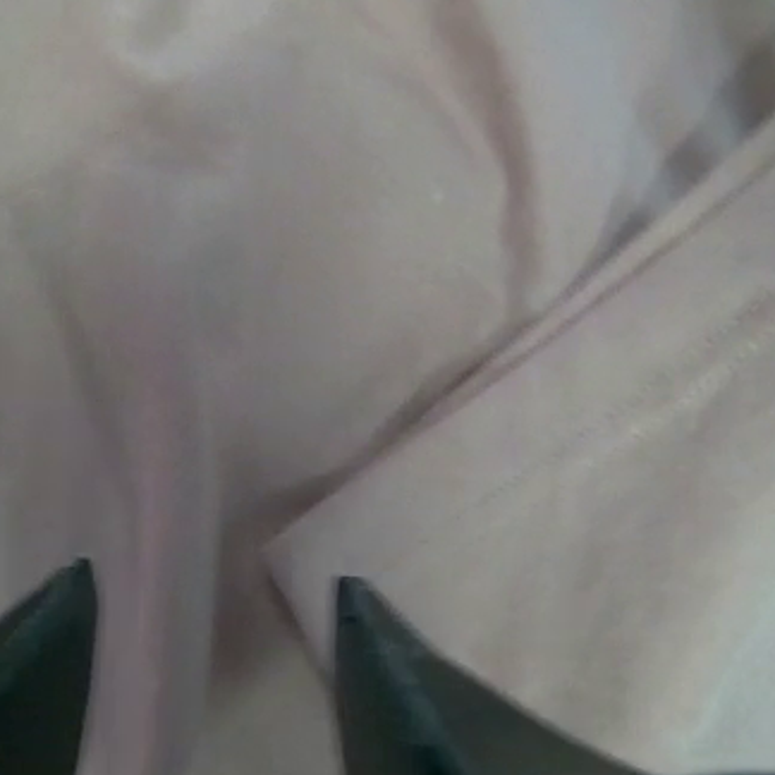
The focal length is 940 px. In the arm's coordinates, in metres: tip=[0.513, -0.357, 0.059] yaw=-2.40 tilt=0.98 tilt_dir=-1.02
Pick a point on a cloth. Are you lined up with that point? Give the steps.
Cloth: at (496, 259)
Going straight down, the gripper lands at: (175, 585)
Gap right in the picture ≈ 0.068 m
Gap up in the picture ≈ 0.070 m
Picture right, in the arm's axes = (cos(yaw), sin(yaw)) = (cos(-2.40), sin(-2.40)) = (-0.737, -0.675)
Picture up, in the arm's axes = (-sin(yaw), cos(yaw)) = (0.675, -0.737)
Move = gap right * picture right + gap up * picture up = 0.068 * (-0.737, -0.675) + 0.070 * (0.675, -0.737) = (-0.003, -0.097) m
Target = tip + move = (0.513, -0.357) + (-0.003, -0.097) = (0.510, -0.454) m
Distance to move = sqrt((-0.003)^2 + (-0.097)^2) = 0.097 m
Lined up (within 0.02 m)? 0.097 >= 0.02, so no
